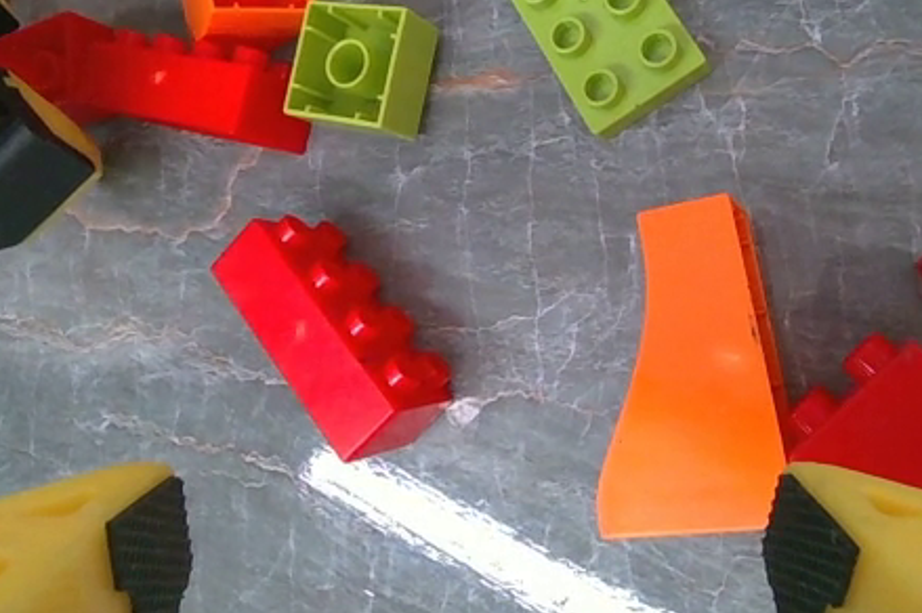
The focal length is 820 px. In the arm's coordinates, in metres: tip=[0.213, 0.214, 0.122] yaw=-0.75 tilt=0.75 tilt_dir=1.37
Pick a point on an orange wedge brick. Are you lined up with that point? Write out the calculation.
Orange wedge brick: pixel (689, 381)
Where the gripper would land, going straight down: (647, 430)
Offset right in the picture ≈ 0.009 m
Offset up in the picture ≈ 0.010 m
Picture right, in the arm's axes = (cos(yaw), sin(yaw)) = (cos(-0.75), sin(-0.75)) = (0.732, -0.682)
Picture up, in the arm's axes = (-sin(yaw), cos(yaw)) = (0.682, 0.732)
Move = offset right × picture right + offset up × picture up = 0.009 × (0.732, -0.682) + 0.010 × (0.682, 0.732) = (0.013, 0.001) m
Target = tip + move = (0.213, 0.214) + (0.013, 0.001) = (0.226, 0.215) m
Length of the move = √(0.013² + 0.001²) = 0.013 m
Lined up (within 0.02 m)? 0.013 < 0.02, so yes
